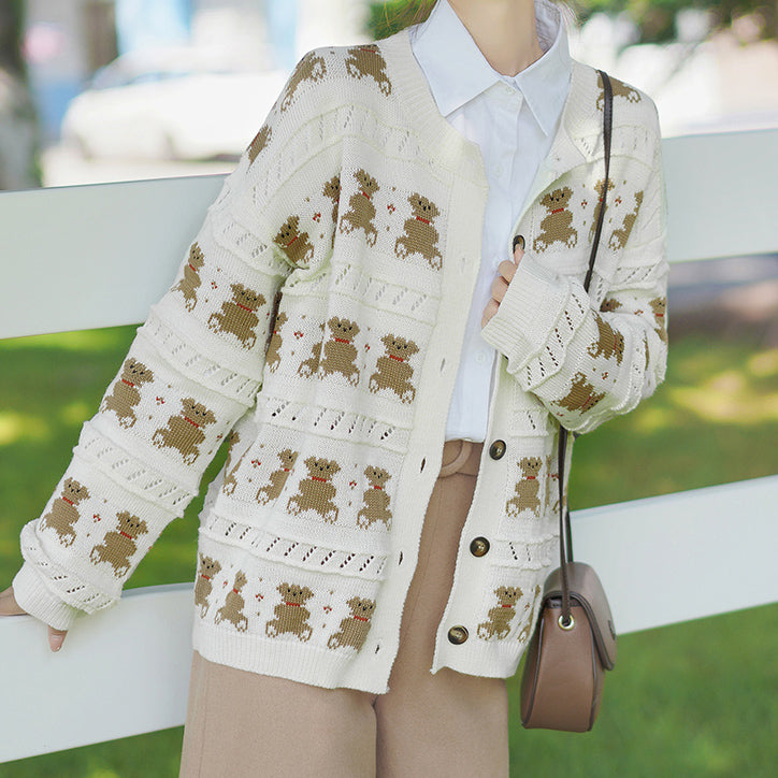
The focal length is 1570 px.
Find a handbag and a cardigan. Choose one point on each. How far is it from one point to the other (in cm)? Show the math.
Handbag: pixel (570, 598), depth ≈ 165.3 cm
Cardigan: pixel (362, 380), depth ≈ 150.1 cm
Offset in the image plane ≈ 31.4 cm
Depth offset = 165.3 - 150.1 = 15.2 cm
Total distance = √(offset in the image plane² + depth offset²) = √(31.4² + 15.2²) = 34.9 cm
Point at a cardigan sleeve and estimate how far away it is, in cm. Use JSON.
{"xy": [181, 377], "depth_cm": 151.4}
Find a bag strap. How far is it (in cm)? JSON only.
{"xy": [561, 448], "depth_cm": 164.2}
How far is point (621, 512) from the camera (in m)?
2.030
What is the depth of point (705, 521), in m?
2.096
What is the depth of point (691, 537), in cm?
208.9
